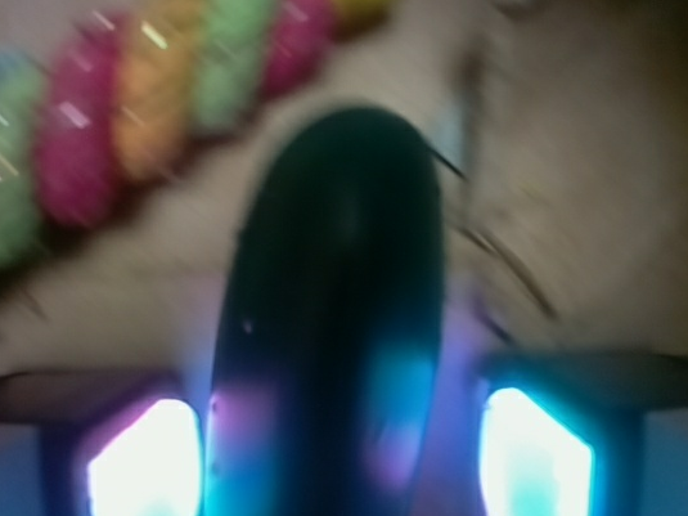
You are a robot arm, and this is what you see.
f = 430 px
Question: Check: the surface at column 102, row 366 nearer than 0.1m to camera? Write 1 for yes and 0 for no.
Answer: 1

Question: the depth at the surface at column 426, row 499? No need to be exact.
Answer: By my estimate, the surface at column 426, row 499 is 0.06m from the camera.

Question: What depth would a depth sensor at the camera report for the surface at column 612, row 81? No need to be exact.
Answer: From the viewpoint of this photo, the surface at column 612, row 81 is 0.06m away.

Question: So how far away from us is the surface at column 194, row 175 in this picture? No need to be exact.
Answer: The picture puts the surface at column 194, row 175 at a depth of 0.06m.

Question: Depth reading at the surface at column 198, row 337? No need to be exact.
Answer: The z-distance from the camera to the surface at column 198, row 337 is 0.06m.

Question: Need depth of the surface at column 651, row 43 from the camera. No need to be exact.
Answer: In this image, the depth of the surface at column 651, row 43 is roughly 0.06m.

Question: What's the distance to the surface at column 436, row 117 from the camera position? No need to be exact.
Answer: In camera coordinates, the surface at column 436, row 117 has a depth of 0.06m.

